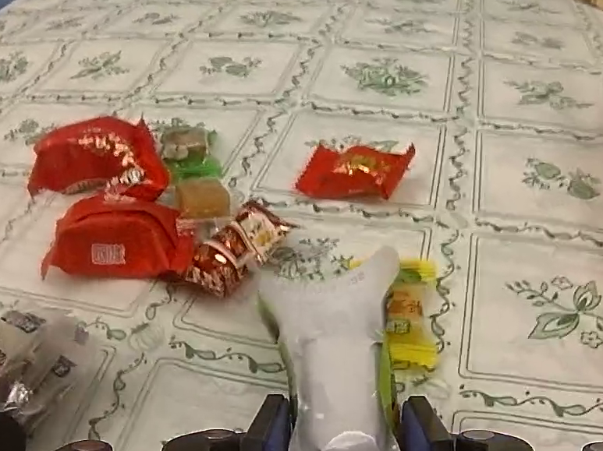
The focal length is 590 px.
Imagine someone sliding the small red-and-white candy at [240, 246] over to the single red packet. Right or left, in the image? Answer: right
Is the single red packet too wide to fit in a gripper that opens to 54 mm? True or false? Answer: false
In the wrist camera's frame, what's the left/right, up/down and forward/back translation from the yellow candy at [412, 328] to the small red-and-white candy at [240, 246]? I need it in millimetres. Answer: left 61 mm / up 28 mm / forward 20 mm
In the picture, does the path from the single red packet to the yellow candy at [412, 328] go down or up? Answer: down
